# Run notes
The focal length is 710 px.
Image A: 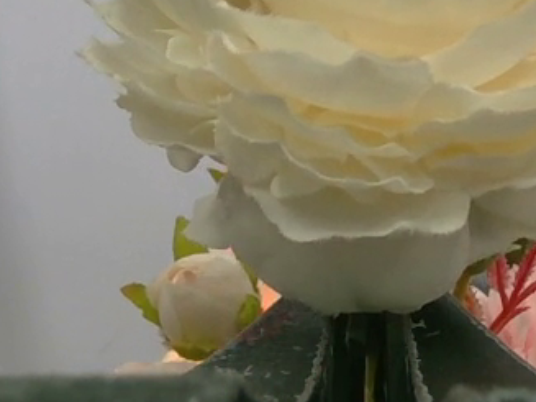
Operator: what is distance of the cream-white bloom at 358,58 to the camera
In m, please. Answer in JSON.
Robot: {"result_m": 0.075}
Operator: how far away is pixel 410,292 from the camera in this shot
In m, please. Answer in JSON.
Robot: {"result_m": 0.090}
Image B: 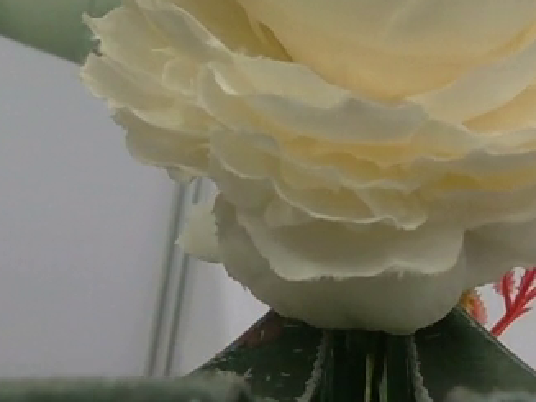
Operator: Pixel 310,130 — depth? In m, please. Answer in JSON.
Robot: {"result_m": 0.076}
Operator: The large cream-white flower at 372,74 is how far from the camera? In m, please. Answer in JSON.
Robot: {"result_m": 0.079}
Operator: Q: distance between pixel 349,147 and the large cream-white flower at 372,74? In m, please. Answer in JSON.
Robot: {"result_m": 0.009}
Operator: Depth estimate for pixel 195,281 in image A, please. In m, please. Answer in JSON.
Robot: {"result_m": 0.180}
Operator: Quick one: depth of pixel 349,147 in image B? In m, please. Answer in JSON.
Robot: {"result_m": 0.077}
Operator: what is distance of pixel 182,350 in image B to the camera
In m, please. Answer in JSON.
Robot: {"result_m": 0.988}
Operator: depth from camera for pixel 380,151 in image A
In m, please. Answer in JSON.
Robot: {"result_m": 0.077}
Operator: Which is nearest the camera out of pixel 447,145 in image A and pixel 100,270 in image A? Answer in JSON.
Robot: {"result": "pixel 447,145 in image A"}
